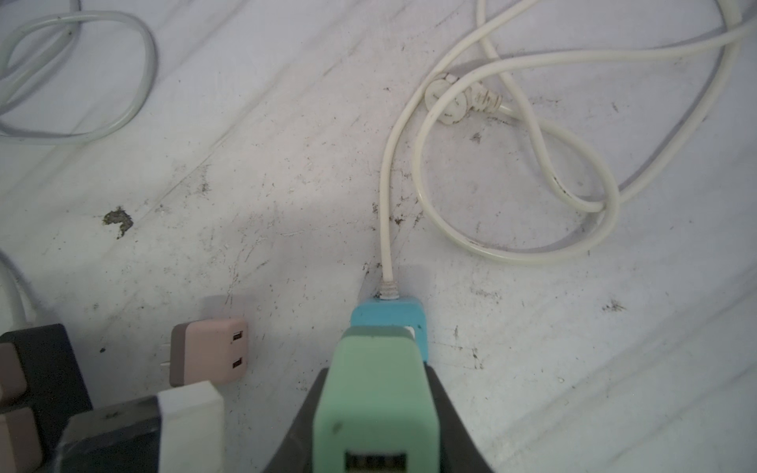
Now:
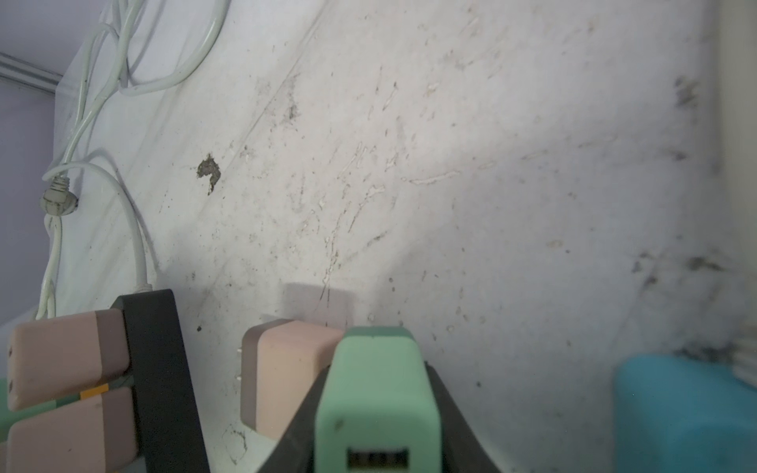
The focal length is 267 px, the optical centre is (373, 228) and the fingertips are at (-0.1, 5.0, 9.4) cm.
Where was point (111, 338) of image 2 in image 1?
[6, 368]
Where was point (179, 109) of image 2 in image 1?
[78, 165]
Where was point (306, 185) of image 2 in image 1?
[215, 234]
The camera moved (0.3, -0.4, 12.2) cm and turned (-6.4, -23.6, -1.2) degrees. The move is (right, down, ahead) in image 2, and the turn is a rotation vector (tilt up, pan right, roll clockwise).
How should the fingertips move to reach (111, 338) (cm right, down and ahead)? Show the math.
In image 1: (6, 368)
Lens distortion: small
Without the rotation = (6, 368) rotated by (6.4, 23.6, 1.2) degrees = (222, 291)
Shift in x = 222 - 111 = 111 px
Pixels from centre = 222 - 373 = -151 px
Depth = (focal length * move right - pixels from centre * move ahead) / shift = (267 * 0.3 - (-151) * 12.2) / 111 = (80.1 - (-1842.2)) / 111 = 1922.3 / 111 = 17.3 cm
Right of the camera ~ -17.0 cm
Down from the camera ~ 6.7 cm
From the fingertips = (right, down, depth) - fingertips = (-17.0, 6.7, 17.3) - (-0.1, 5.0, 9.4) = (-16.9, 1.7, 7.9) cm
Would closing now pinch that exact spot? no
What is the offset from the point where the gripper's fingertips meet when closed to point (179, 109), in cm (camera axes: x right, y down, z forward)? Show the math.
In image 1: (78, 165)
Lens distortion: small
Without the rotation = (78, 165) rotated by (6.4, 23.6, 1.2) degrees = (250, 150)
Shift in x = 250 - 179 = 71 px
Pixels from centre = 250 - 373 = -123 px
Depth = (focal length * move right - pixels from centre * move ahead) / shift = (267 * 0.3 - (-123) * 12.2) / 71 = (80.1 - (-1500.6)) / 71 = 1580.7 / 71 = 22.3 cm
Right of the camera ~ -16.3 cm
Down from the camera ~ -9.4 cm
From the fingertips = (right, down, depth) - fingertips = (-16.3, -9.4, 22.3) - (-0.1, 5.0, 9.4) = (-16.2, -14.4, 12.9) cm
Would closing now pinch that exact spot? no
